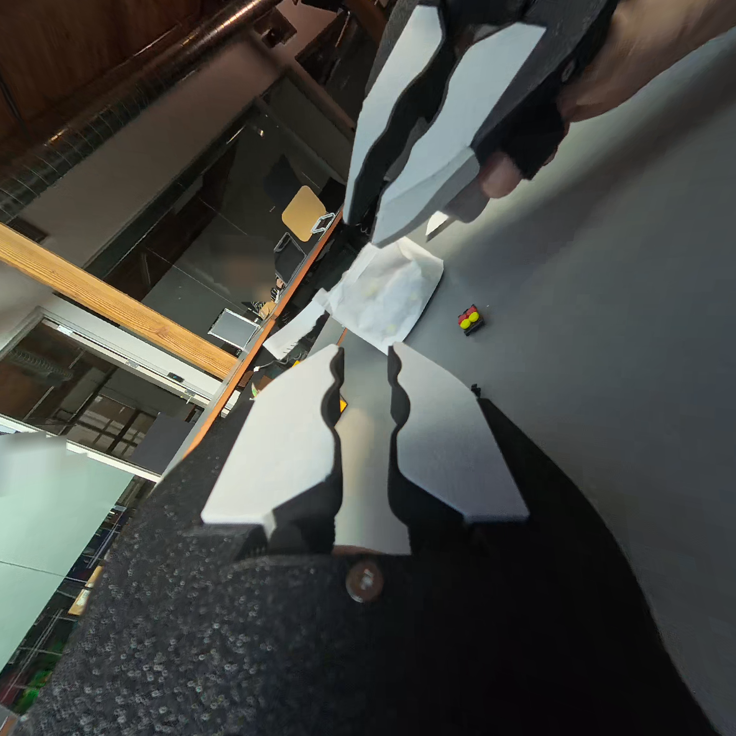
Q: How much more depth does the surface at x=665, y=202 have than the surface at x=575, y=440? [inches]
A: ~1.2 inches
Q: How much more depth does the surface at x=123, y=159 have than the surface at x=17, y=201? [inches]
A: ~46.3 inches
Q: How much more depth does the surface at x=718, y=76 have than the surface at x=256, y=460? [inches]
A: ~4.5 inches
